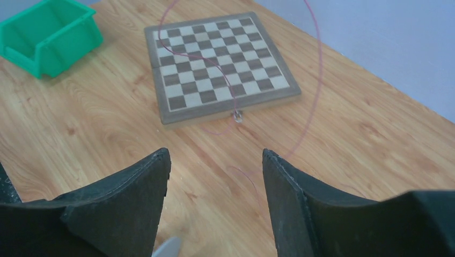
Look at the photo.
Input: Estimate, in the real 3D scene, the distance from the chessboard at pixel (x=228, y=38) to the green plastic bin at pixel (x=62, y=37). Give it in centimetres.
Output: roughly 34.8 cm
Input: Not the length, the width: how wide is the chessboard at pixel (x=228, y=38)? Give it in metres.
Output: roughly 0.285 m
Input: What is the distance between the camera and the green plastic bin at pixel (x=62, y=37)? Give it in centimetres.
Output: roughly 46.0 cm
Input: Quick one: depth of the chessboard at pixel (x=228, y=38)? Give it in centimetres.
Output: roughly 54.8 cm
